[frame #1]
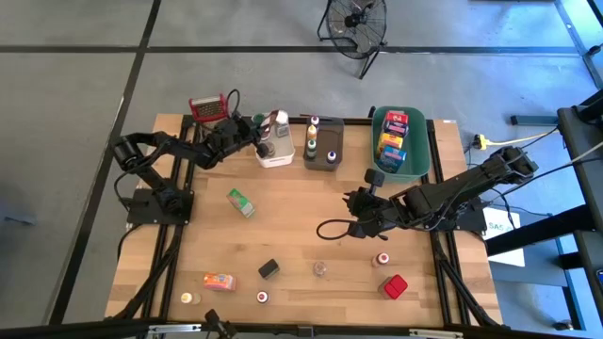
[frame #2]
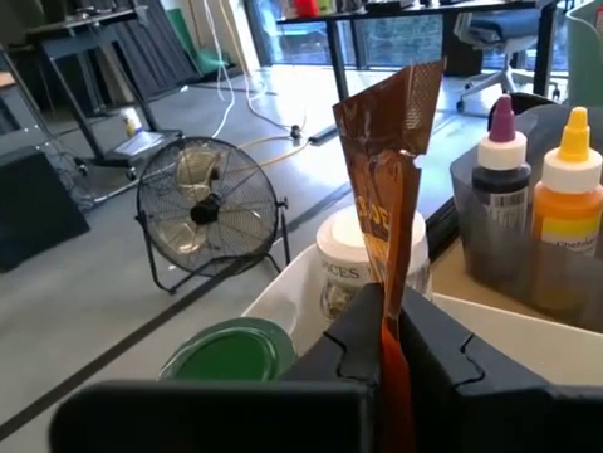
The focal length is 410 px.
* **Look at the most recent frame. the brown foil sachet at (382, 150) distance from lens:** 0.08m
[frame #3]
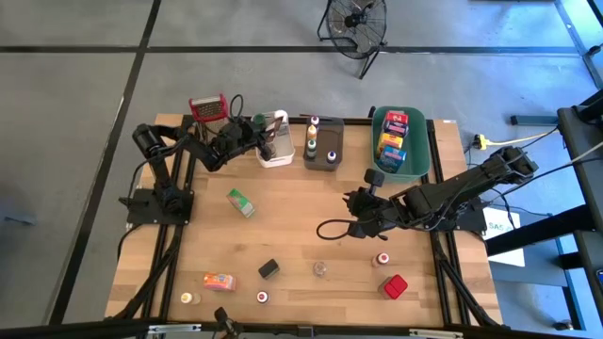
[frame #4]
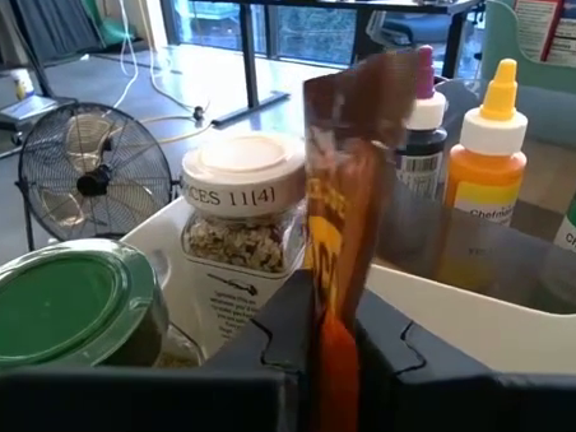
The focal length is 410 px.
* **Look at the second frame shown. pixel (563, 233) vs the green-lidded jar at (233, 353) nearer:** the green-lidded jar at (233, 353)
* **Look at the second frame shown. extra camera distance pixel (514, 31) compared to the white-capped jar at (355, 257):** 2.10m
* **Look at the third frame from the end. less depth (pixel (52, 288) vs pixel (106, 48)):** pixel (52, 288)
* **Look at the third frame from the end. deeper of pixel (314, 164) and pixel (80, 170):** pixel (80, 170)
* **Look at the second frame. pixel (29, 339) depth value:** 1.71m
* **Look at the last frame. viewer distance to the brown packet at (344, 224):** 0.07m
